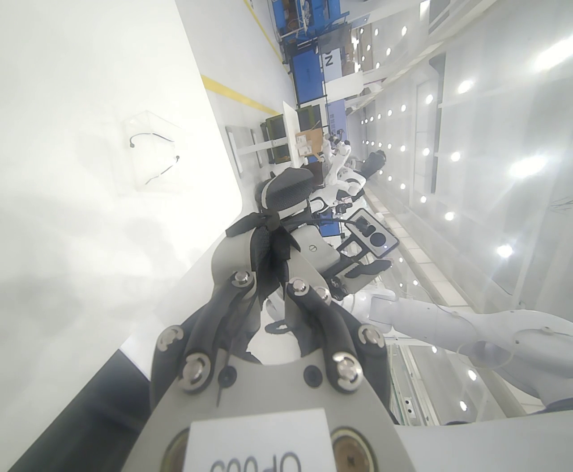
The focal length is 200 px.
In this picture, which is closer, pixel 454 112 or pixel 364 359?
pixel 364 359

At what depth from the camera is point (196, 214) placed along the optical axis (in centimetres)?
39.1

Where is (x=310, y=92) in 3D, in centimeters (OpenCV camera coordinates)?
(88.2, -355.1, 497.5)

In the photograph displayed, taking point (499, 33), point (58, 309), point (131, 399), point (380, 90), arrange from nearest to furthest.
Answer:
1. point (58, 309)
2. point (131, 399)
3. point (499, 33)
4. point (380, 90)

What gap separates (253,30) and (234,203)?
3669mm

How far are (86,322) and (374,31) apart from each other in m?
8.20

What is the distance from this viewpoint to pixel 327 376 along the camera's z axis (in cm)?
6.1

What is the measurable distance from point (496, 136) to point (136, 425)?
604.6 cm

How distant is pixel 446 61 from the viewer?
451.6 centimetres

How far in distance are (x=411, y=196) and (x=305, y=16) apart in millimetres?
5149

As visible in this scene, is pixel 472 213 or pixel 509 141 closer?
pixel 509 141

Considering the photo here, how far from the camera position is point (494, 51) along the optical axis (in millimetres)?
3650

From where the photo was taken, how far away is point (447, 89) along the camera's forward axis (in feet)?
14.95

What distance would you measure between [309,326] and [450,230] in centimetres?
641.8

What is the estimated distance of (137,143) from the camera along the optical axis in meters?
0.28

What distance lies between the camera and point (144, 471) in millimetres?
45

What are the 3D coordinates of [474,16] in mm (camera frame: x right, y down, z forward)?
(3820, -4199, 3830)

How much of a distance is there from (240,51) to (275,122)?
83.7 centimetres

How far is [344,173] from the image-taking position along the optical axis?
2.18 m

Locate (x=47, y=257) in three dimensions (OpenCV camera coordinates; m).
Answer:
(-0.210, 0.021, 0.183)

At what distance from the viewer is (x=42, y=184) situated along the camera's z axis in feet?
0.61

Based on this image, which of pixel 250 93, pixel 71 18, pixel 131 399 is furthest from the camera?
pixel 250 93

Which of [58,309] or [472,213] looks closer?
[58,309]
